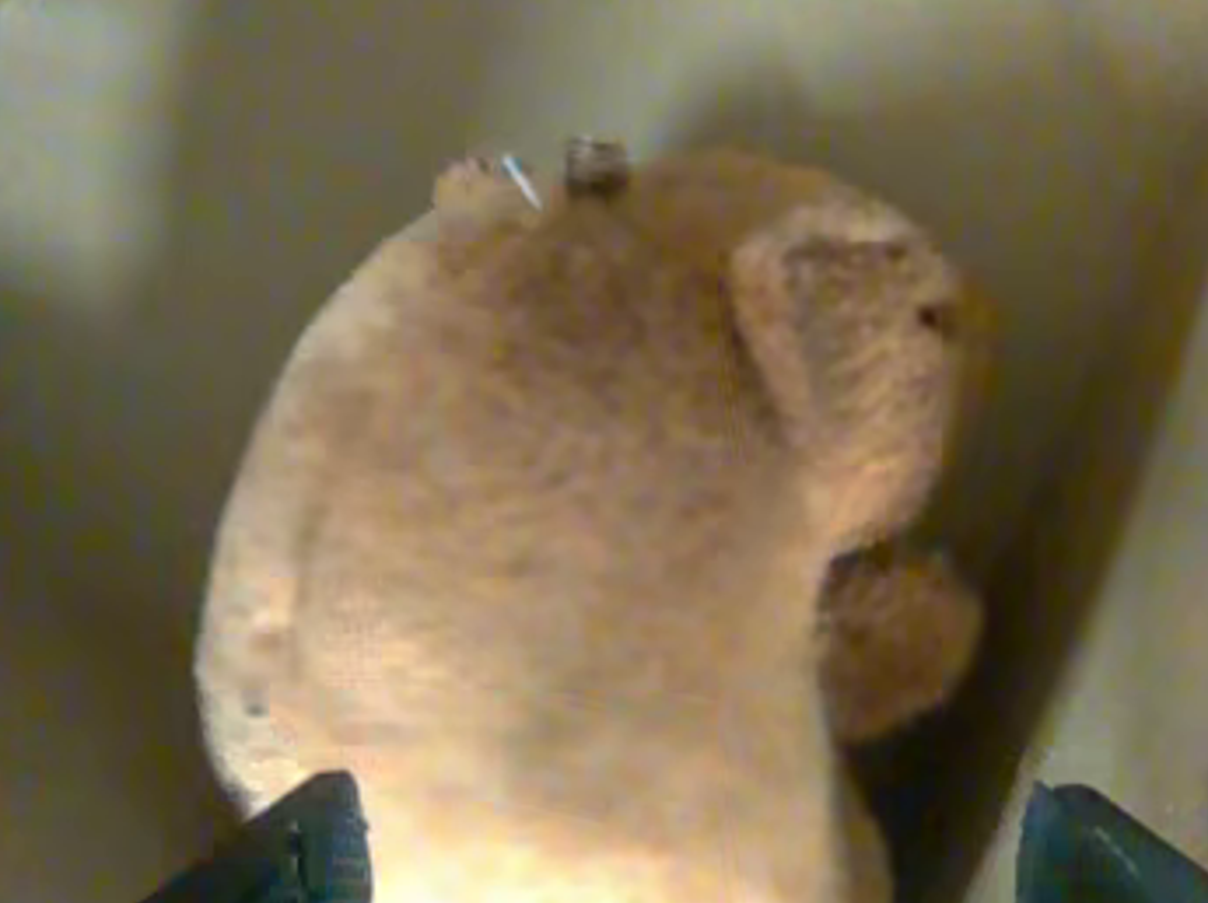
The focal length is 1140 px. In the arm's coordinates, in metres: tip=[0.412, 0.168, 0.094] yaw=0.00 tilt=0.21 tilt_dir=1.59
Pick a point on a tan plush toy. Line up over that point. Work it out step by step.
Tan plush toy: pixel (572, 603)
Where the gripper would land: (709, 648)
Gap right in the image ≈ -0.016 m
Gap up in the image ≈ 0.006 m
Image right, in the arm's axes = (cos(yaw), sin(yaw)) = (cos(0.00), sin(0.00)) = (1.000, 0.000)
Image up, in the arm's axes = (-sin(yaw), cos(yaw)) = (0.000, 1.000)
Move = gap right × image right + gap up × image up = -0.016 × (1.000, 0.000) + 0.006 × (0.000, 1.000) = (-0.016, 0.006) m
Target = tip + move = (0.412, 0.168) + (-0.016, 0.006) = (0.396, 0.174) m
Length of the move = √((-0.016)² + 0.006²) = 0.017 m
Lined up to begin with (within 0.02 m)? 0.017 < 0.02, so yes
